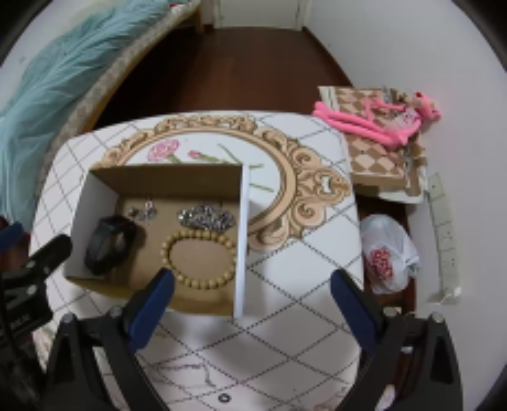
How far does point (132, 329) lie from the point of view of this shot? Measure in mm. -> Roughly 58 millimetres.
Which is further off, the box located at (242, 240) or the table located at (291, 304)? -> That's the table.
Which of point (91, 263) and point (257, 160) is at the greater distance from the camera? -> Looks like point (257, 160).
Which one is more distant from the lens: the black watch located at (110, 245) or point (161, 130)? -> Point (161, 130) lies farther out.
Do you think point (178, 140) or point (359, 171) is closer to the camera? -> Point (178, 140).
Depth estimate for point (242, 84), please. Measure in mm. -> Looks like 928 millimetres.
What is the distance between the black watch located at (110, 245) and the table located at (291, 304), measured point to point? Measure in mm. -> That's roughly 226 millimetres.
